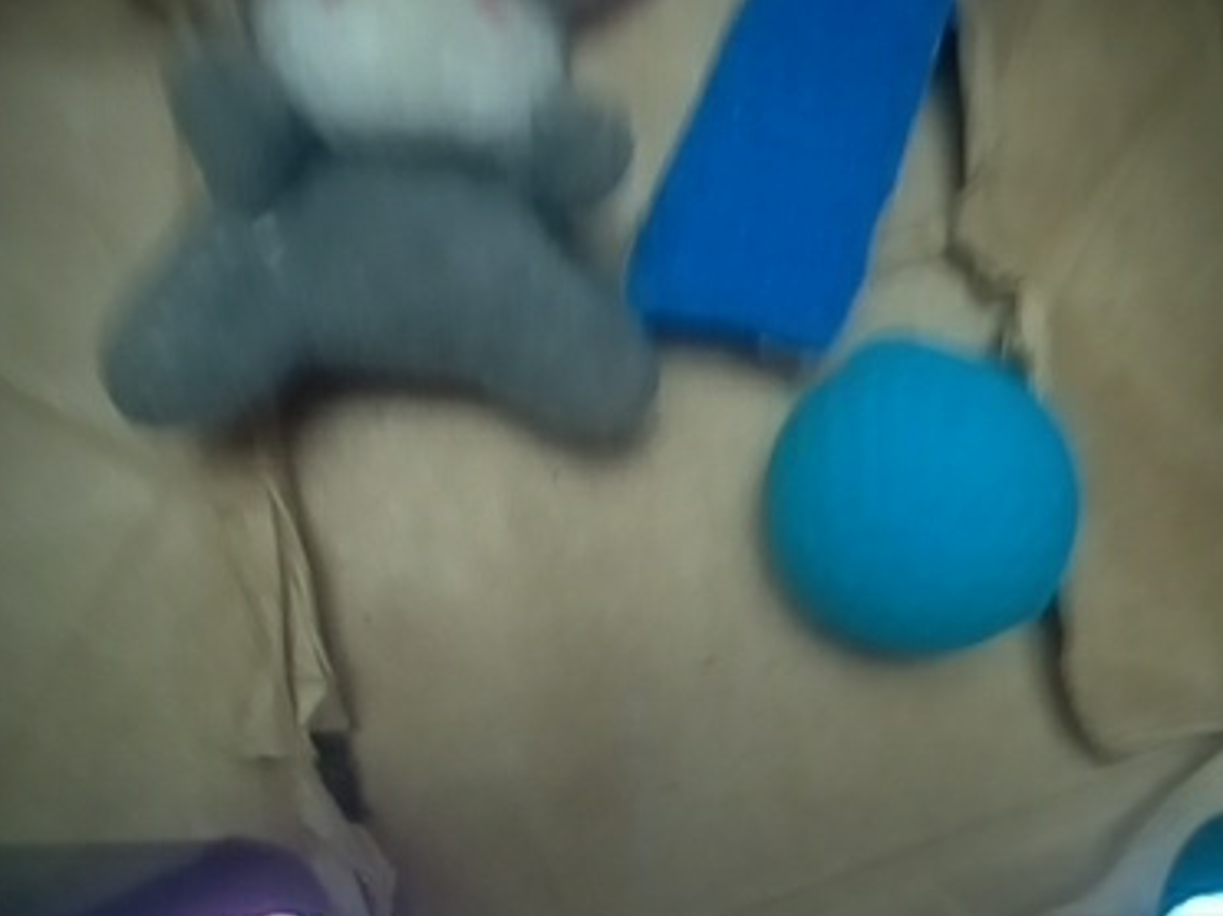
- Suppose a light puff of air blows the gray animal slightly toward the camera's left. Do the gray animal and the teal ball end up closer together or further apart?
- further apart
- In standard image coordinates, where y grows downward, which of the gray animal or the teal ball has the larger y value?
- the teal ball
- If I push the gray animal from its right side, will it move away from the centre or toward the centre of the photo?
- away from the centre
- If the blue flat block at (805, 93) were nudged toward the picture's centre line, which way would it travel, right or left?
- left
